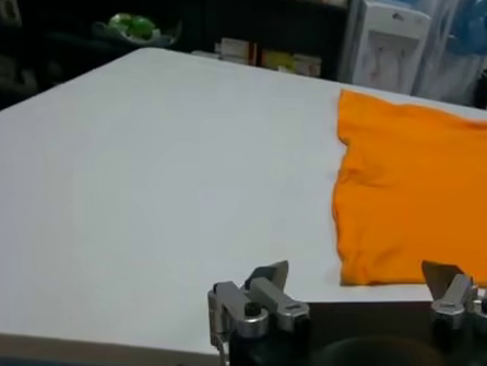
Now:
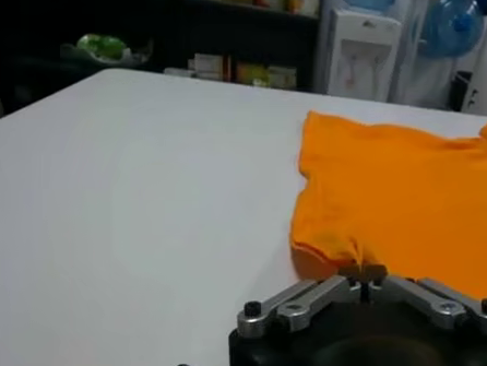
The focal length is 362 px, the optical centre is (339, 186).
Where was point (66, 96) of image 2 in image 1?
[104, 72]
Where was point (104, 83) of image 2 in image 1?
[139, 61]
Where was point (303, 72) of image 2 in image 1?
[327, 62]
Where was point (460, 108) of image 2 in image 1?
[485, 106]
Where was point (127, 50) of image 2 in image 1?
[156, 31]
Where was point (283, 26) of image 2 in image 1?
[311, 14]
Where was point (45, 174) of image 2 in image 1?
[86, 146]
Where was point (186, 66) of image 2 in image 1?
[212, 49]
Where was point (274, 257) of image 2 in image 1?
[308, 242]
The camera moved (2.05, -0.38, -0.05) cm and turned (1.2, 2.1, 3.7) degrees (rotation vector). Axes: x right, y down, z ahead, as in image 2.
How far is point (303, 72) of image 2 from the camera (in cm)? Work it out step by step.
Same point in image 1: (327, 62)
Lens distortion: small
Without the rotation = (327, 62) rotated by (-1.2, -2.1, -3.7) degrees = (306, 72)
Parallax in x = 306 - 303 = 3 px, too small to triangulate
Depth ≈ 195.0 cm
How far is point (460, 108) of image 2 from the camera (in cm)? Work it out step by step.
Same point in image 1: (485, 106)
Lens distortion: small
Without the rotation = (485, 106) rotated by (-1.2, -2.1, -3.7) degrees = (464, 106)
Parallax in x = 464 - 460 = 4 px, too small to triangulate
Depth ≈ 194.1 cm
